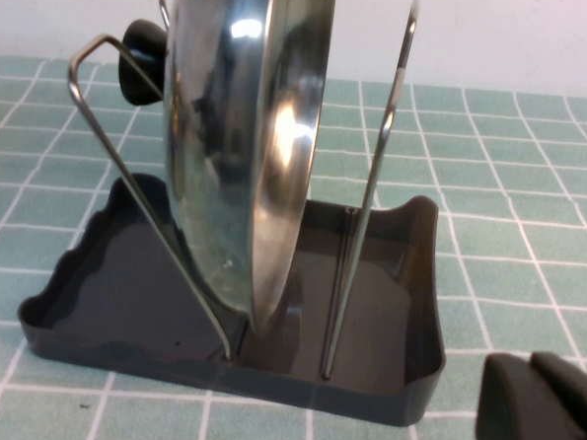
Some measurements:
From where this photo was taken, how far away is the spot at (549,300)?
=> about 37.5 cm
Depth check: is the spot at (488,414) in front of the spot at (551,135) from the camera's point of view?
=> yep
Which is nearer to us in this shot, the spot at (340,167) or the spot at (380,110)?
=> the spot at (340,167)
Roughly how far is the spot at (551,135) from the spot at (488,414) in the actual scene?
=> about 48.6 cm
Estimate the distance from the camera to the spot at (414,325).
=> about 34.3 cm
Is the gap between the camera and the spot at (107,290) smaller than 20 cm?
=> nope
